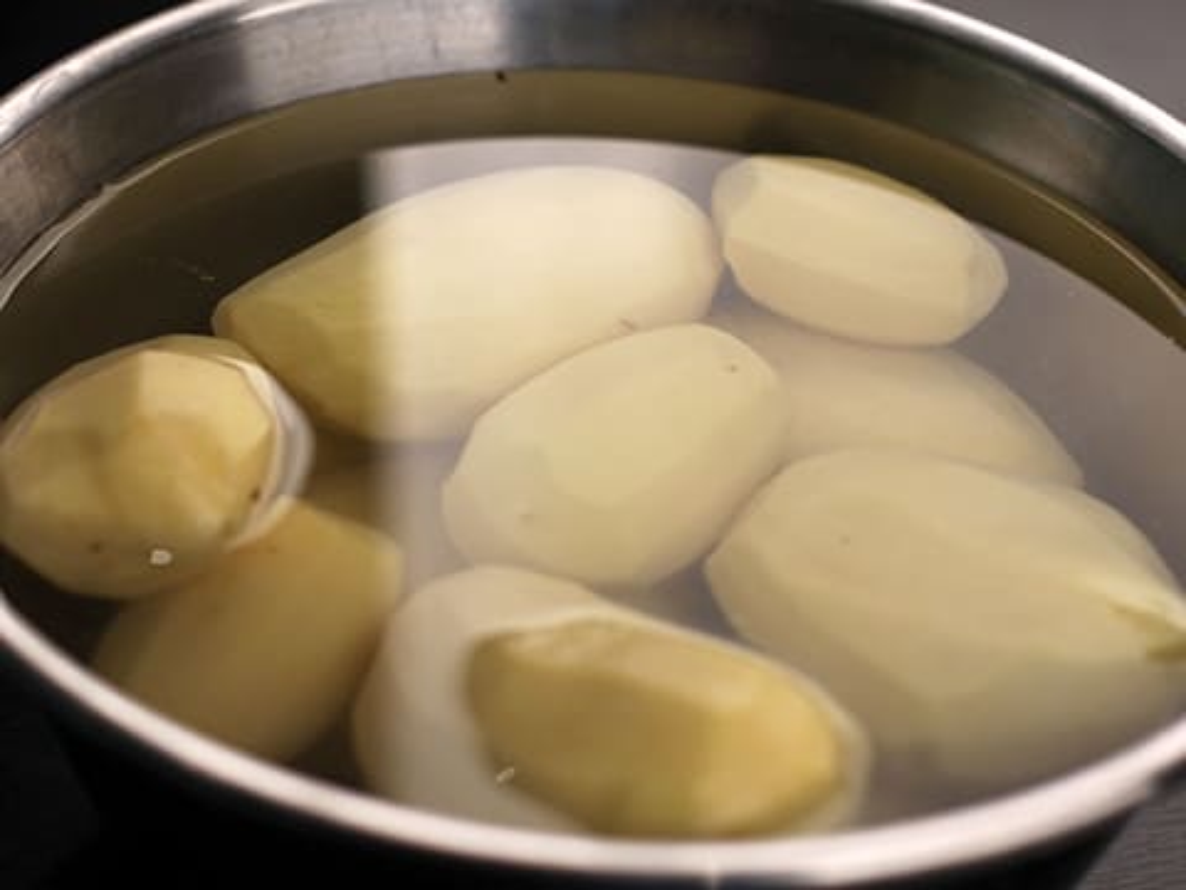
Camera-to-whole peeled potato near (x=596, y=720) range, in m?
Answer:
approximately 0.403 metres
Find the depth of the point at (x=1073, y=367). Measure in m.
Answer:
approximately 0.534 metres
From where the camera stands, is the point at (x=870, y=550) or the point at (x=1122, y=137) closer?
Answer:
the point at (x=870, y=550)
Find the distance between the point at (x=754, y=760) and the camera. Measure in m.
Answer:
approximately 0.402 metres
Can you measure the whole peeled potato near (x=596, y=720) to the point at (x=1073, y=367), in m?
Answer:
approximately 0.184 metres
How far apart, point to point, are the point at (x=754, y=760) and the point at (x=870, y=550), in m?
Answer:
approximately 0.062 metres
